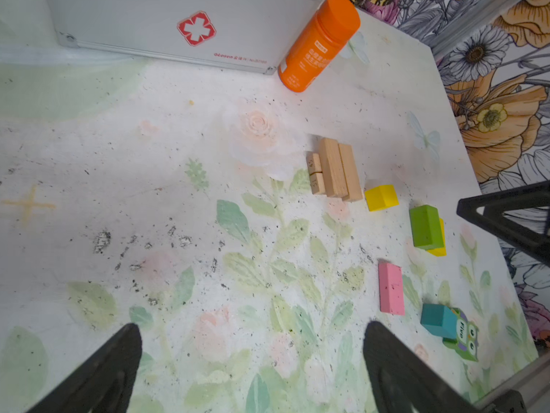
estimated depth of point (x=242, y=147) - 12 inches.
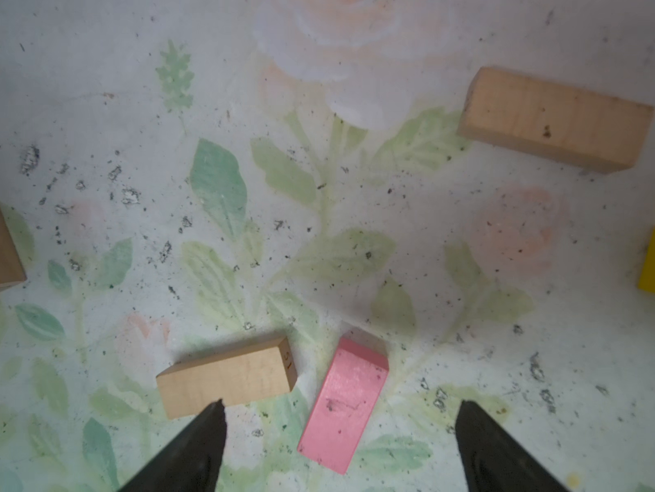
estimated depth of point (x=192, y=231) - 6 inches.
